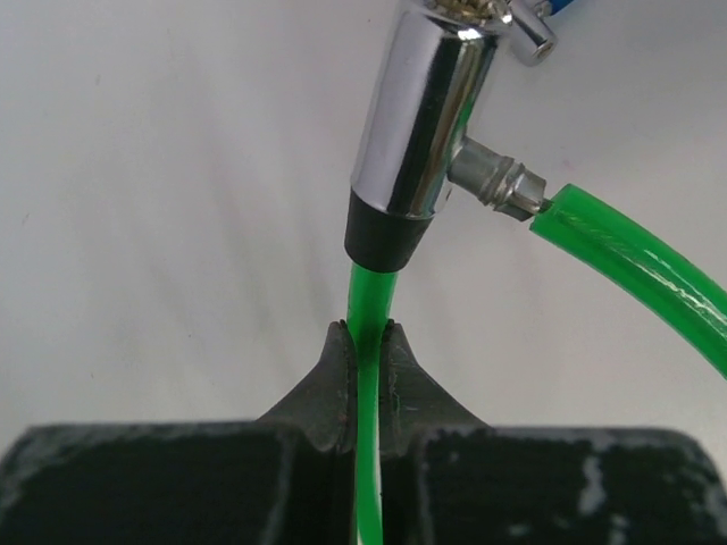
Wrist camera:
i need the depth for pixel [662, 43]
Answer:
Its depth is about 0.320 m.
How much further from the camera does pixel [174, 108] appear to be than pixel [492, 418]?
Answer:
Looks like 0.063 m.
Which is nearest the camera out of pixel [423, 300] and pixel [444, 72]?
Answer:
That would be pixel [444, 72].
Please report the distance between the lens and pixel [286, 125].
Answer:
It's 0.346 m away.
Find the depth of pixel [475, 332].
Answer:
Estimated at 0.307 m.
I want to know how far pixel [475, 332] is from pixel [286, 125].
Answer:
I get 0.193 m.
